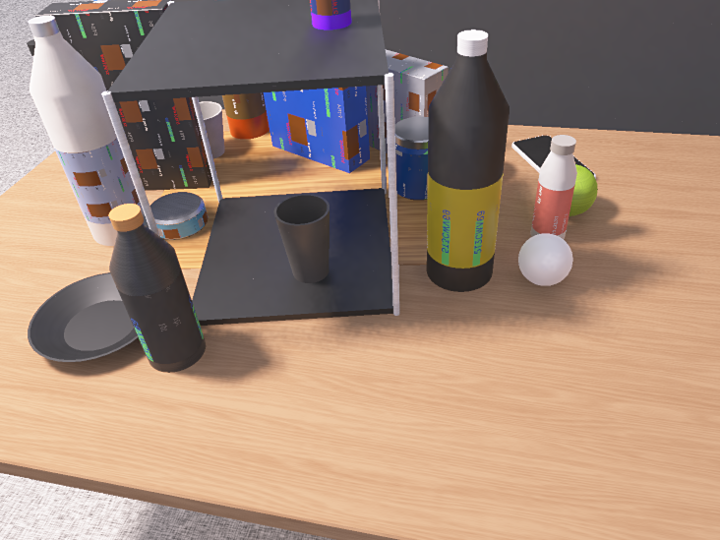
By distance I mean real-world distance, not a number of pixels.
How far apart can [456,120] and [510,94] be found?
0.786 metres

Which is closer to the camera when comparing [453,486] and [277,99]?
[453,486]

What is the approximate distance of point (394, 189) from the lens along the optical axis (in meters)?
0.632

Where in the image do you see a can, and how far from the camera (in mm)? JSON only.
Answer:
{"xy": [179, 214], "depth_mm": 889}

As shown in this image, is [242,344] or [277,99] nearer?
[242,344]

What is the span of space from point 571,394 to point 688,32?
0.907 metres

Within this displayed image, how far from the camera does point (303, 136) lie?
3.404 ft

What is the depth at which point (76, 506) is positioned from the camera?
1310mm

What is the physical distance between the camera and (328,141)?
1.005m

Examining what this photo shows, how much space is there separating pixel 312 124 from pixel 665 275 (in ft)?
1.921

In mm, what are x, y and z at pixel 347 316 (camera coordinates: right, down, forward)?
(-15, 58, 754)

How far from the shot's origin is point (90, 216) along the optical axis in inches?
34.27

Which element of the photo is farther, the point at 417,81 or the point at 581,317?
the point at 417,81

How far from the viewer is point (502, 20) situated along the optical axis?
4.083ft

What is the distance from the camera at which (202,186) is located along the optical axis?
39.59 inches

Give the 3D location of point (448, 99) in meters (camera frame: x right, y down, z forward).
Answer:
(0.092, -0.179, 0.631)

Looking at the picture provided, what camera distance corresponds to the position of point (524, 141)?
1.052m

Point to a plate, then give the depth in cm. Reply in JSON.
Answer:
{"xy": [82, 322], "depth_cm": 77.3}

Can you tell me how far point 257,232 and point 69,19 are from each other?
38.6 cm

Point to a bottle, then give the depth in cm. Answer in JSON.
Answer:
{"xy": [154, 293], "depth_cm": 62.8}
